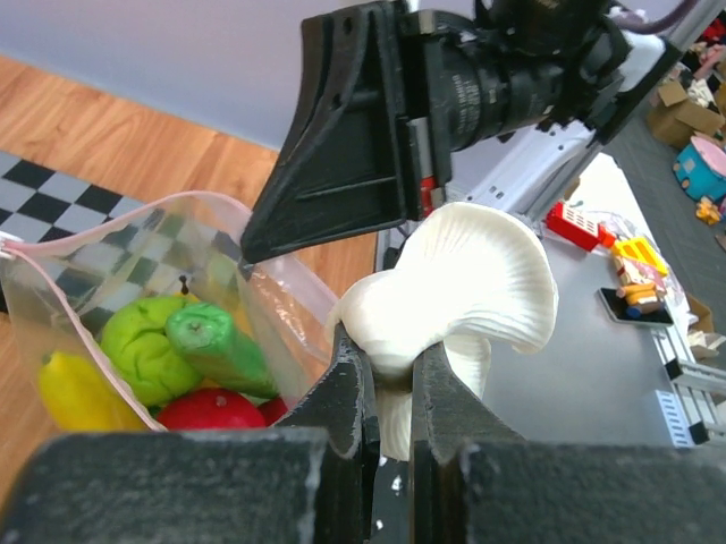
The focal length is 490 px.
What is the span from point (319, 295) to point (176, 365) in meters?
0.104

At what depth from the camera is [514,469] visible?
0.107 feet

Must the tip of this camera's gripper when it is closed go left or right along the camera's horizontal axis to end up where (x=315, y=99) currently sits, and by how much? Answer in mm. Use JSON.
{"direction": "left", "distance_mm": 32}

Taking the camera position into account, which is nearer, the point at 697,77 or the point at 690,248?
the point at 690,248

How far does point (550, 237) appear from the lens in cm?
87.1

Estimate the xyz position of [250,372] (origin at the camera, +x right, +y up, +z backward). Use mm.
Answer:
(-65, -58, -289)

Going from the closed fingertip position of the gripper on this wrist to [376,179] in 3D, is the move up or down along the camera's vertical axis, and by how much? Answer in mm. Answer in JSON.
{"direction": "up", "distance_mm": 64}

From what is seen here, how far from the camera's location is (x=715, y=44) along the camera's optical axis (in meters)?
4.097

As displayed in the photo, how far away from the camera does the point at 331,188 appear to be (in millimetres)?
236

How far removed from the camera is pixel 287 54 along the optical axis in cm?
72.2

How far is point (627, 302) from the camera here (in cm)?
79.4

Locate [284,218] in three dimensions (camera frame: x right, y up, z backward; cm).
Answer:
(-3.6, 2.5, -23.3)

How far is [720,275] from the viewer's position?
2.760 metres

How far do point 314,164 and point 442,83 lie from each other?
7.1 cm

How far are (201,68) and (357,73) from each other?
61.9 cm

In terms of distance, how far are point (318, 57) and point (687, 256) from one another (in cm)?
319.8

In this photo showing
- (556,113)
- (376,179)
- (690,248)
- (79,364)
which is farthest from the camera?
(690,248)

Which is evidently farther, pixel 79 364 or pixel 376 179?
pixel 79 364

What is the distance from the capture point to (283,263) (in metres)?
0.247

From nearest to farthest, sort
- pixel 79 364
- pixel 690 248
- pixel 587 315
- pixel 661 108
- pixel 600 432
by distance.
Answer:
pixel 79 364 → pixel 600 432 → pixel 587 315 → pixel 690 248 → pixel 661 108

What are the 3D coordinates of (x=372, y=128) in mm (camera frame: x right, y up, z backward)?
(5, 67, -232)

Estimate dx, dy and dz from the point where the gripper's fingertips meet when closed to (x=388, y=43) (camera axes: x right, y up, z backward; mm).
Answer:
(1, 120, -67)

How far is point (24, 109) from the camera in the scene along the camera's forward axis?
2.113 ft

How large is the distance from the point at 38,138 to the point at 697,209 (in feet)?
12.427

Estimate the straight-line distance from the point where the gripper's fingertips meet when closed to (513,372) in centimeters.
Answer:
54.1

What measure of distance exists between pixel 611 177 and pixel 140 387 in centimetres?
312.0

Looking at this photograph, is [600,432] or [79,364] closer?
[79,364]
